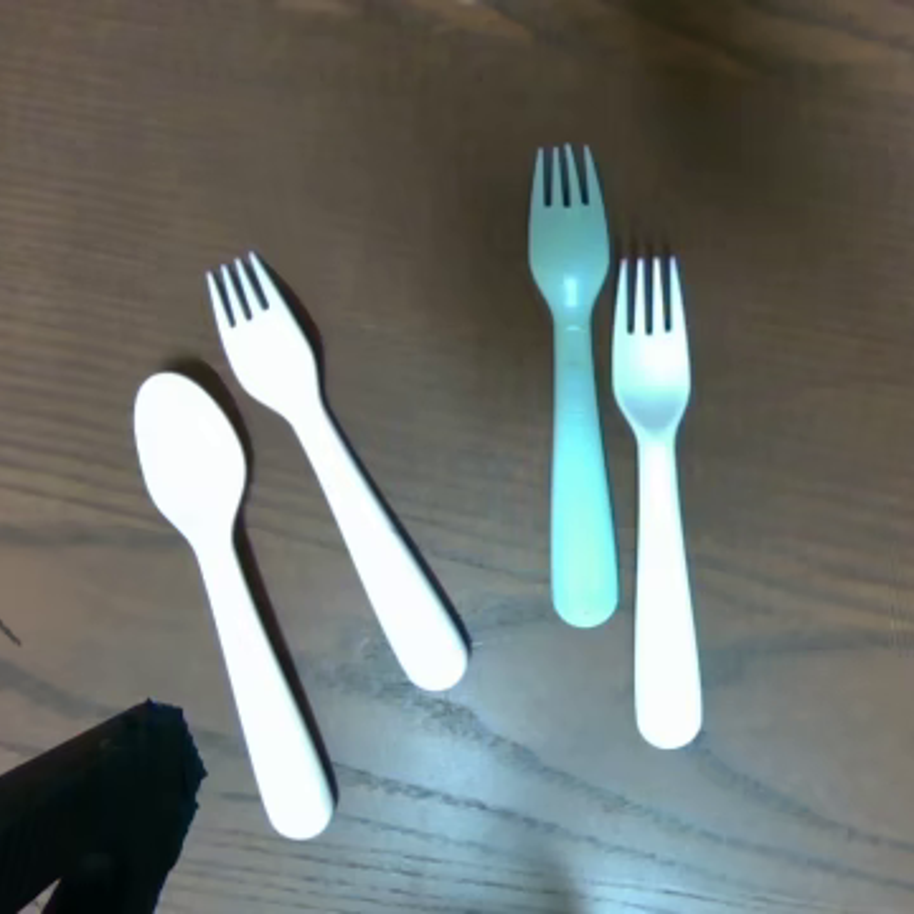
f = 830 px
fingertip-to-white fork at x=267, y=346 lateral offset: 10 centimetres to the left.
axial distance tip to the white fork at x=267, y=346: 19 centimetres.
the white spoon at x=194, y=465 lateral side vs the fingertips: Left.
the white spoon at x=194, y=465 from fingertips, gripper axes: 12 centimetres to the left; 5 centimetres down; 17 centimetres forward.
